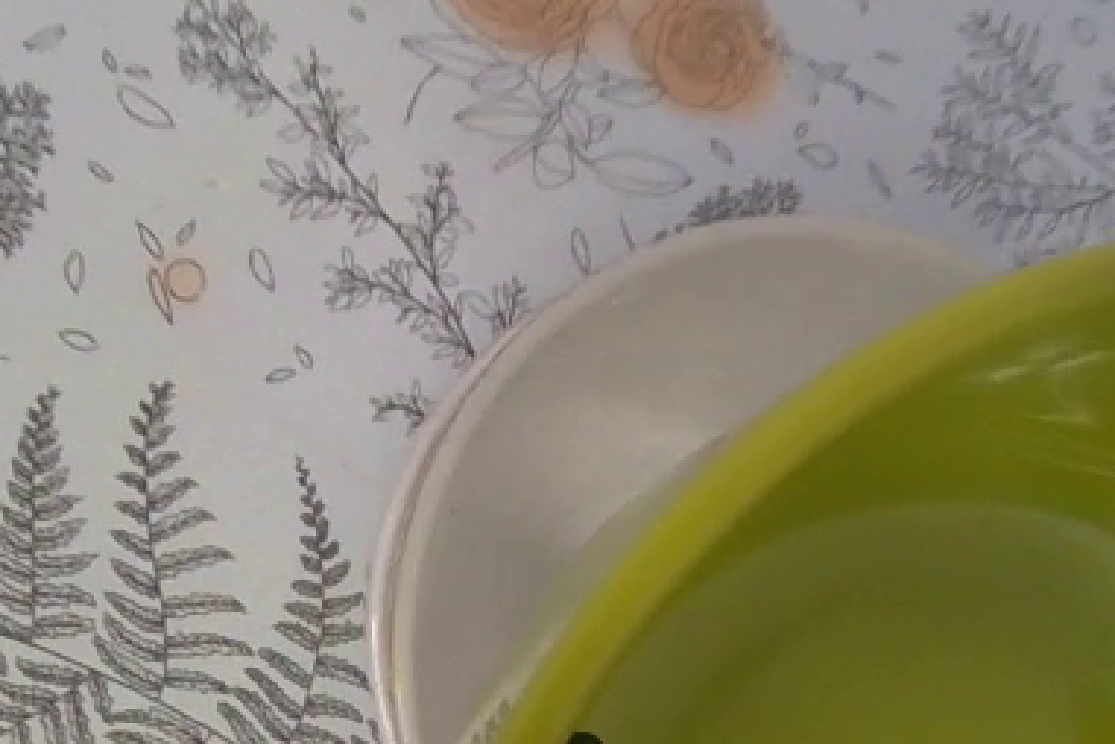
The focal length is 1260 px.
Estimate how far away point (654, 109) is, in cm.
25.2
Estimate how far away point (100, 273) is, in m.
0.225
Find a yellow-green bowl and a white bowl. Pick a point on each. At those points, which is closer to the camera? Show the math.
Yellow-green bowl: pixel (1090, 669), depth ≈ 13.8 cm
White bowl: pixel (592, 388), depth ≈ 23.9 cm
Comparison: 13.8 < 23.9
Closer: yellow-green bowl
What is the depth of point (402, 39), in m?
0.240
